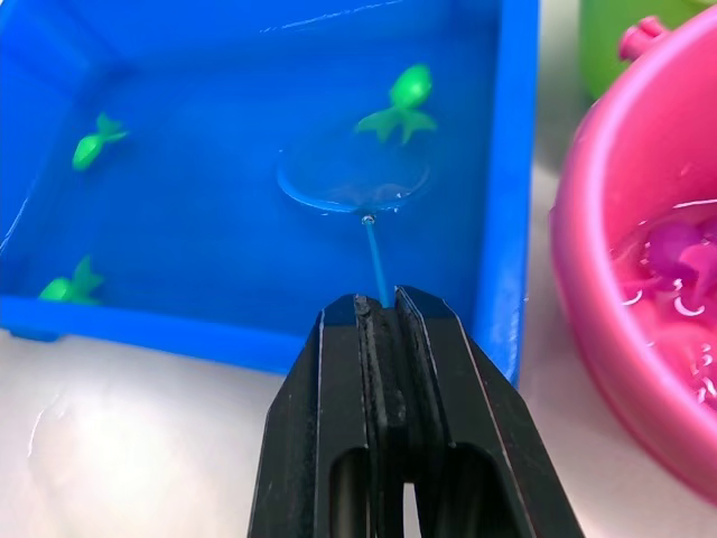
> Checking: how far is the spot at <430, 189> from my camera right now? (Unit: cm)
17.1
> Give the 3D distance separating the spot at <413, 17> and the spot at <374, 356>. (Unit: cm)
18.3
> how far away is the spot at <430, 189> from the spot at <344, 333>
(Unit: cm)
11.4
> What's the distance from my viewpoint to the spot at <416, 472>? (Unit: cm)
6.1
> Hey, which is nearer the camera, the spot at <344, 333> or the spot at <62, 427>?
spot at <344, 333>
> Is the spot at <374, 356> nearer to the camera than the spot at <413, 17>, or the other way round?
spot at <374, 356>
> Distance of the spot at <464, 416> from the lens? (Unit: cm)
5.9
